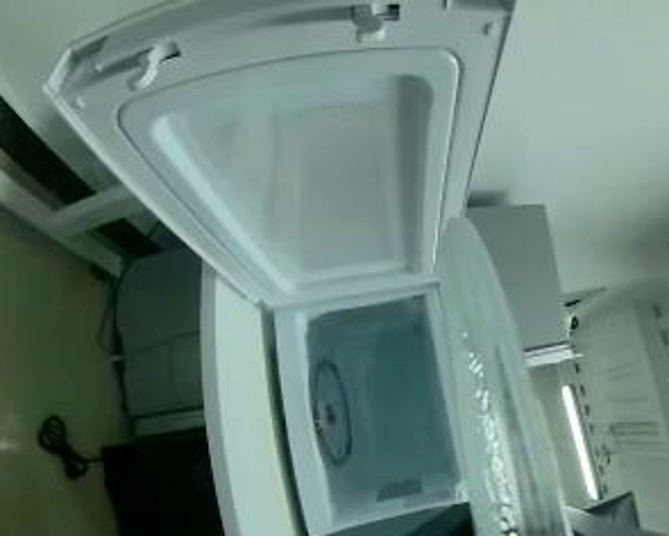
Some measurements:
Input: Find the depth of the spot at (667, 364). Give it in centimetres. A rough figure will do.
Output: Approximately 170 cm.
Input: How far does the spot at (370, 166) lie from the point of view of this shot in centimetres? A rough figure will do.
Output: Approximately 27 cm.
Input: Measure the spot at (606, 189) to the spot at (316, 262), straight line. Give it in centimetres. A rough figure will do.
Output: Approximately 135 cm.
